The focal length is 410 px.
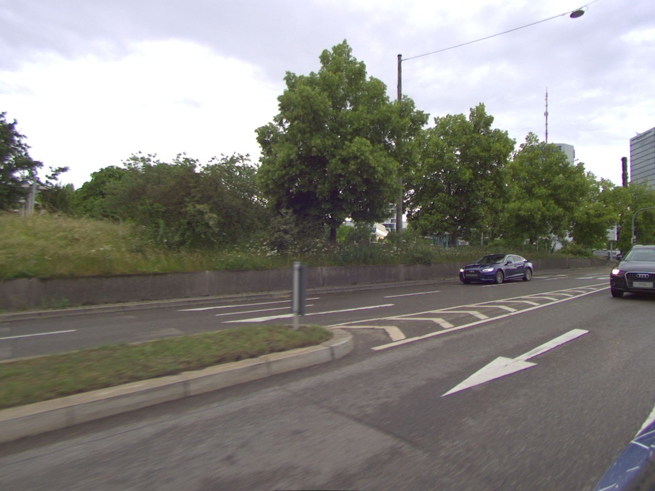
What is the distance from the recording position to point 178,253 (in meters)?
14.1

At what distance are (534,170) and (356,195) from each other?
68.5ft

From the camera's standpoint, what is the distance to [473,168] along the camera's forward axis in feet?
78.8

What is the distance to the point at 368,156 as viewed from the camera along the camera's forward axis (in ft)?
52.3

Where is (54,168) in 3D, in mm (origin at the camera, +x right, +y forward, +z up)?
(-27339, 39990, 7426)

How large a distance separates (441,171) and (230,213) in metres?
14.2

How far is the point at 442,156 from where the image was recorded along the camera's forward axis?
88.2 ft

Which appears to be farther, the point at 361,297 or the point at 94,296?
the point at 361,297

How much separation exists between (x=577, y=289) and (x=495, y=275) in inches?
171

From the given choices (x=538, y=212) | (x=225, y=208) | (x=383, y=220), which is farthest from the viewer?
(x=538, y=212)

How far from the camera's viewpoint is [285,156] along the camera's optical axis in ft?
56.1

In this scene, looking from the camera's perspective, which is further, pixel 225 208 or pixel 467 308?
pixel 225 208

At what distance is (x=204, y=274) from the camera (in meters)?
13.8

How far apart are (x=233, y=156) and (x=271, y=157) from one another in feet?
17.1

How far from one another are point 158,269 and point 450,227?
17.7 metres

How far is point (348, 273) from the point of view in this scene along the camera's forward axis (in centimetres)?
1794

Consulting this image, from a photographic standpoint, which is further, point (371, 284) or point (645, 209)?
point (645, 209)

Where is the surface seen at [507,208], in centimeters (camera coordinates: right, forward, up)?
(1110, 2543, 223)

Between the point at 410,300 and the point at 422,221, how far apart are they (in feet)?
46.0

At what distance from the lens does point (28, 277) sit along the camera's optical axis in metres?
10.8

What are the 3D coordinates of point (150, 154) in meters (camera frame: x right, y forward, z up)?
(-9.43, 21.36, 4.67)

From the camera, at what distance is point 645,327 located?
761cm

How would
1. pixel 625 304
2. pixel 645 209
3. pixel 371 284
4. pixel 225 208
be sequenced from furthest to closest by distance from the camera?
pixel 645 209, pixel 371 284, pixel 225 208, pixel 625 304
